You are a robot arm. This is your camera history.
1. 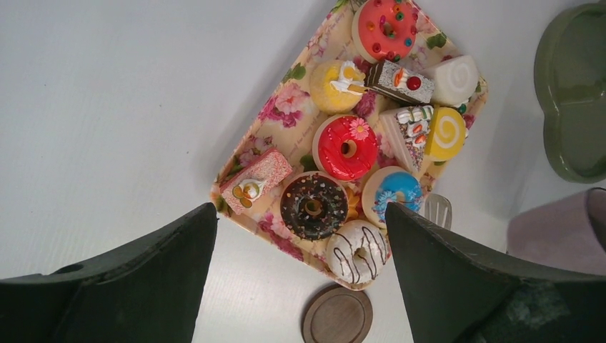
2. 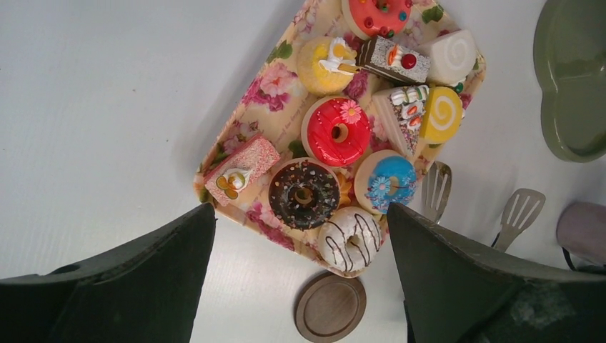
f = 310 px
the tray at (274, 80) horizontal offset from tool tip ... 3 centimeters to the left
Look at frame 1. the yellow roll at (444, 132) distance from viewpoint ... 33 centimeters
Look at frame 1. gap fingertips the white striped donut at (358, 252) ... 22 centimeters
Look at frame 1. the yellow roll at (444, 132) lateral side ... right
